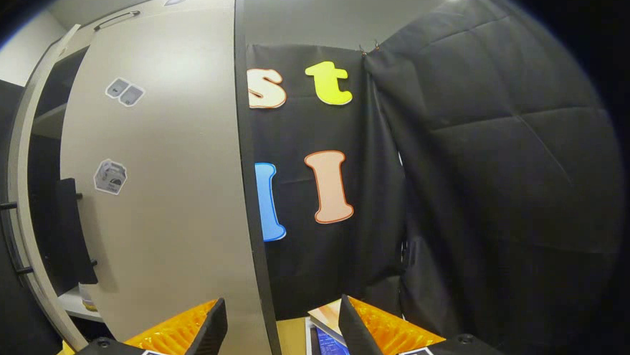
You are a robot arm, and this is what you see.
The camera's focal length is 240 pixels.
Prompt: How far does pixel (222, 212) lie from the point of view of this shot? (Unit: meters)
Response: 0.256 meters

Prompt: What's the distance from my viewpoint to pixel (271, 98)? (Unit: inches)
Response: 33.6 inches

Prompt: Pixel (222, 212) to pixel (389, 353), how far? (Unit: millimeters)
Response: 244 millimeters

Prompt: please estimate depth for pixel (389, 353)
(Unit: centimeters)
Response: 6.5 centimeters

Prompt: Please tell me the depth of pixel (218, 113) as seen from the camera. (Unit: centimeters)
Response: 26.1 centimeters

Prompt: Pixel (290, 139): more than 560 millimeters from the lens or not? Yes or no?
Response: yes

